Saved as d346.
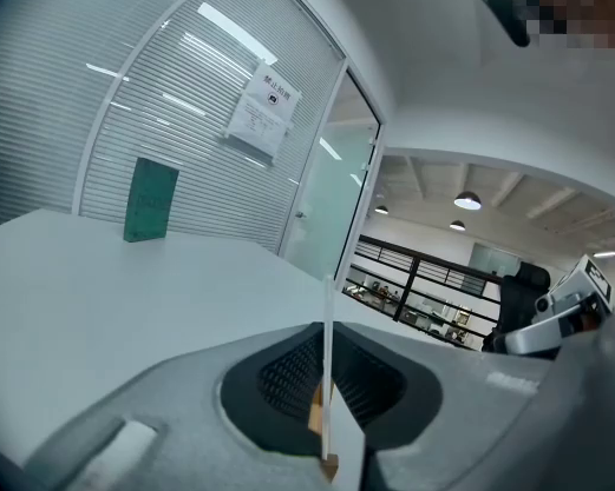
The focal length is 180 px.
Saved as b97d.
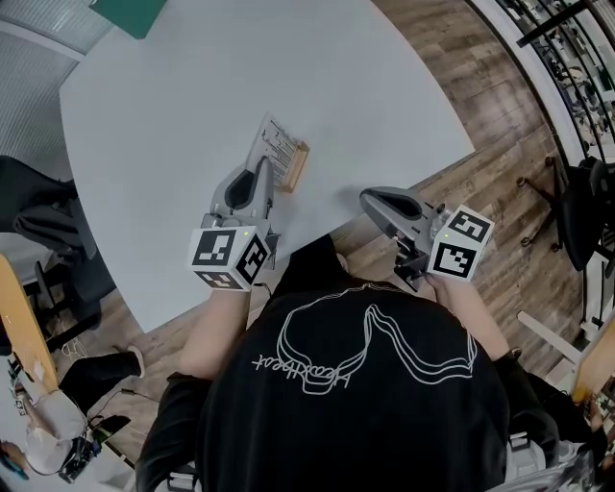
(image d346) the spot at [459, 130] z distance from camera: 1.30 meters
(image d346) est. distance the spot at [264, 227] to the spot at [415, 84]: 2.69 meters
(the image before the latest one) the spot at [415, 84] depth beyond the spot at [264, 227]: 0.49 meters
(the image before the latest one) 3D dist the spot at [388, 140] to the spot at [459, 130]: 0.85 meters
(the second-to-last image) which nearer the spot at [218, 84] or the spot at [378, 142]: the spot at [218, 84]
